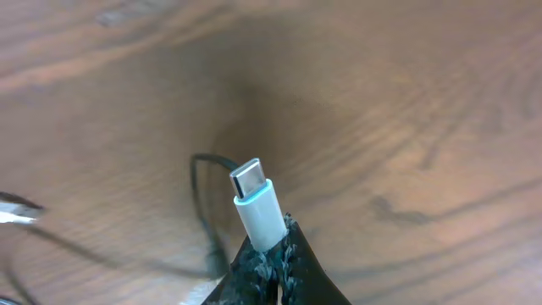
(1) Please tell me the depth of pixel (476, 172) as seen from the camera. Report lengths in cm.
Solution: 22.3 centimeters
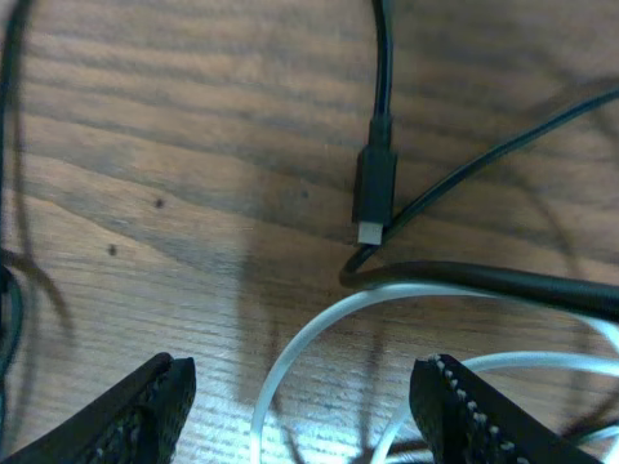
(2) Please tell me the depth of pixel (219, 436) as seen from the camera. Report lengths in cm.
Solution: 12.9 centimeters
